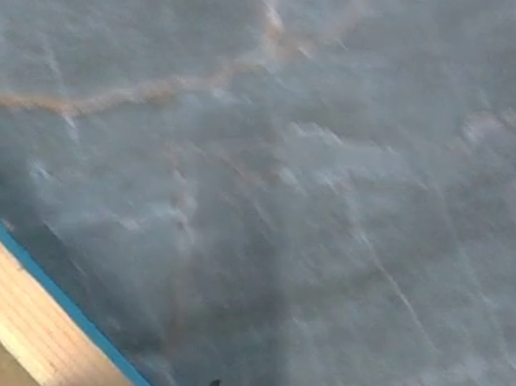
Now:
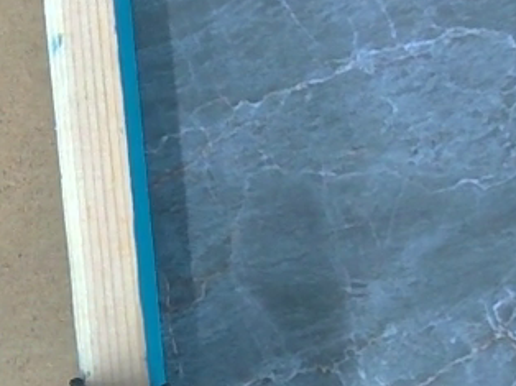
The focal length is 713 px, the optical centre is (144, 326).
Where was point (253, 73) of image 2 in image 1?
[373, 365]
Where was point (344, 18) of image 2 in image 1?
[462, 329]
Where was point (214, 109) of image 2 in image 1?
out of view
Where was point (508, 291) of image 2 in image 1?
out of view
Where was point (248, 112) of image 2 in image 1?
out of view
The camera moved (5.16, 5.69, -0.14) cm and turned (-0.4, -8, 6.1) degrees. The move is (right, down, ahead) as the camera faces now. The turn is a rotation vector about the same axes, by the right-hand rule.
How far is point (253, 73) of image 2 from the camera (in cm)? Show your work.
Match in image 1: (373, 365)
Lens distortion: small
With the camera's turn undone = (373, 365) rotated by (0.4, 8, -6.1) degrees = (491, 331)
Parallax in y = 331 - 73 = 258 px
Pixels from centre = 331 - 326 = 5 px
Depth = (focal length * move down - pixels from centre * move ahead) / parallax = (713 * 5.69 - 5 * (-0.14)) / 258 = (4056.97 - (-0.7)) / 258 = 4057.67 / 258 = 15.7 cm
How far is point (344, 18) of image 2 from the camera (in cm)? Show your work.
Match in image 1: (462, 329)
Lens distortion: small
With the camera's turn undone = (462, 329) rotated by (0.4, 8, -6.1) degrees = (588, 282)
Parallax in y = 282 - 18 = 264 px
Pixels from centre = 282 - 326 = -44 px
Depth = (focal length * move down - pixels from centre * move ahead) / parallax = (713 * 5.69 - (-44) * (-0.14)) / 264 = (4056.97 - 6.16) / 264 = 4050.81 / 264 = 15.3 cm
